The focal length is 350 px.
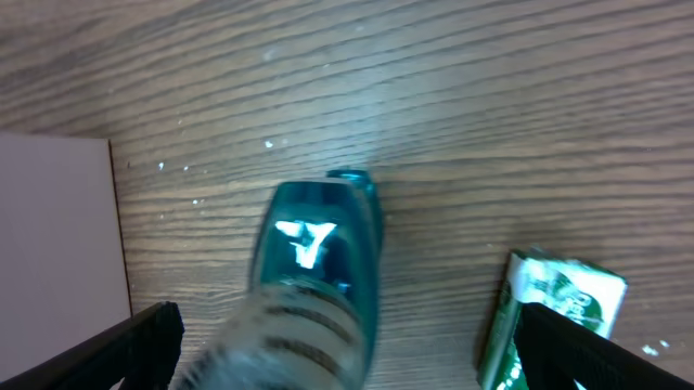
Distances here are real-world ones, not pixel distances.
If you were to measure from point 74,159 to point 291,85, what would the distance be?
137 millimetres

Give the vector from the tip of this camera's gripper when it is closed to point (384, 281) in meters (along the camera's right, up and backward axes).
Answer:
(0.026, -0.022, -0.132)

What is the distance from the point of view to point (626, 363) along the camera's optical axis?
61 millimetres

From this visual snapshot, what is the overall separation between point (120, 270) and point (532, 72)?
11.60 inches

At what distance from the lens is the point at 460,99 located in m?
0.211

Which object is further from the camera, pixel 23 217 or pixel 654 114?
pixel 654 114

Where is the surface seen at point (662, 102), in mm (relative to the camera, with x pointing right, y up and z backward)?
(182, 52, -199)

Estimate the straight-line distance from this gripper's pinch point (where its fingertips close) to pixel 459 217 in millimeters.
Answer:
144

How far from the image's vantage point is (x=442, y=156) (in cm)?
21.5

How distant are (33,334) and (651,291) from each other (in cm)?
34.4

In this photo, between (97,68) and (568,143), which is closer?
(568,143)

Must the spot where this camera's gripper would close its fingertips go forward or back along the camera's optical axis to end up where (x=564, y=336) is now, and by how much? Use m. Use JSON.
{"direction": "back", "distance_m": 0.021}

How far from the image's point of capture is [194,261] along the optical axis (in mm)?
240

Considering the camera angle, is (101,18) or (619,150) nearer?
(619,150)

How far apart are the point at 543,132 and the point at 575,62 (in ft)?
0.142

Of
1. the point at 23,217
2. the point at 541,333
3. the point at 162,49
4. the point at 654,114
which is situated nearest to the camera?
the point at 541,333

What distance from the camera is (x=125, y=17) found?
228 mm

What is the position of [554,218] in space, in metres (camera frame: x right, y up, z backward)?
(0.128, -0.015, -0.212)

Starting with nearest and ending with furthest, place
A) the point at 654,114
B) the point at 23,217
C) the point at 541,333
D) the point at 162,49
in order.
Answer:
the point at 541,333 < the point at 23,217 < the point at 654,114 < the point at 162,49

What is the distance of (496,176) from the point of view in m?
0.213

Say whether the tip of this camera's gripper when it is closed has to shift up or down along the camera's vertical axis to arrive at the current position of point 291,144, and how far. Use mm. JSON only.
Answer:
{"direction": "up", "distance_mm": 66}

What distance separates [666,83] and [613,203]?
7.2cm

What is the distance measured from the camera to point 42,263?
0.183m

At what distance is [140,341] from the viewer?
7.8 cm

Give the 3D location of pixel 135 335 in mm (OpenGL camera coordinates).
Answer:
(-46, -31, -76)

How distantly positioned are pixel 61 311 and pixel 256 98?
164 millimetres

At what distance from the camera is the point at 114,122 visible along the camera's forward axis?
0.774 feet
